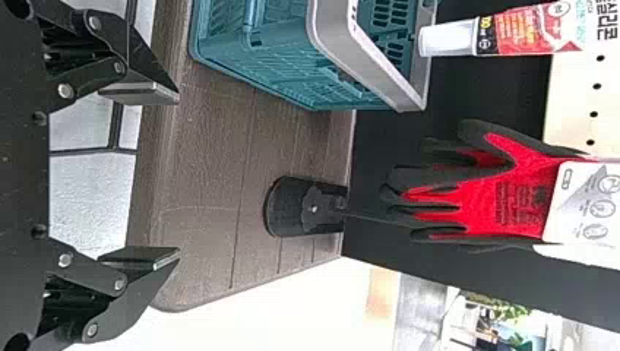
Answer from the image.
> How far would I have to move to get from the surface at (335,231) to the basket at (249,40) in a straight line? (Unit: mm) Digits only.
359
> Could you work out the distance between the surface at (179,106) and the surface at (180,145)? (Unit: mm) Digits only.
32
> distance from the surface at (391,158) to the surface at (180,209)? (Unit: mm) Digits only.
335
